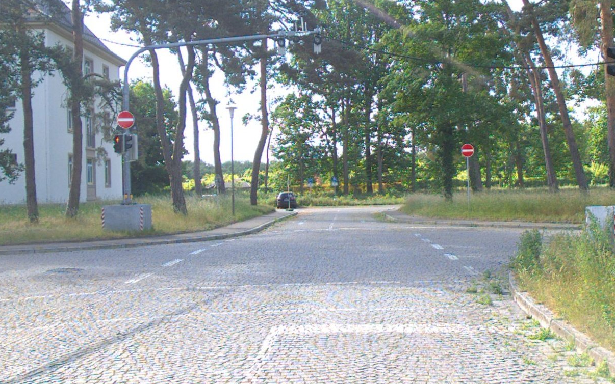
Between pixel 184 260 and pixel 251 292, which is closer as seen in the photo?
pixel 251 292

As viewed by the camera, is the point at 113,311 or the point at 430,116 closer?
the point at 113,311

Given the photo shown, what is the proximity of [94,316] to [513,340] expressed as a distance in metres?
5.71

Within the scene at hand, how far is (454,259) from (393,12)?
27045mm

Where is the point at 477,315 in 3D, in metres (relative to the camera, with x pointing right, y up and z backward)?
(2.09, -1.46, -10.04)

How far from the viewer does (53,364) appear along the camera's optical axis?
796 cm

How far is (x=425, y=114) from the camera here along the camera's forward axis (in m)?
41.0

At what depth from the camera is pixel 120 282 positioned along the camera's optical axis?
49.5ft

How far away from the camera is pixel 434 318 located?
9770mm

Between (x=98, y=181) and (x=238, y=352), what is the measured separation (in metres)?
57.5

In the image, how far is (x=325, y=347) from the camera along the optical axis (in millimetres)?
8071

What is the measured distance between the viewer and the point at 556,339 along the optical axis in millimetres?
8208

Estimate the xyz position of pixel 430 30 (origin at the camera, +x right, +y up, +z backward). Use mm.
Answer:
(6110, 7623, -40447)

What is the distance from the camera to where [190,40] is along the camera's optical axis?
122 ft

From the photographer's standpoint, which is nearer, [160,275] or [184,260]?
[160,275]

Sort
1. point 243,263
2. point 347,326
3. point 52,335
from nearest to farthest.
point 347,326 → point 52,335 → point 243,263

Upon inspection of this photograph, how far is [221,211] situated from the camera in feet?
132

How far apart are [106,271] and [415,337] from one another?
1015 centimetres

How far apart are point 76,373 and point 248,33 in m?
28.5

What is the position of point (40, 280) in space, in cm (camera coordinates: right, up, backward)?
(-512, -161, -1628)

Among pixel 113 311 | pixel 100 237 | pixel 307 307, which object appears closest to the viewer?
pixel 307 307

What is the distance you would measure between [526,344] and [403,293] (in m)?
3.69

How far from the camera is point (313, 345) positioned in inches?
322
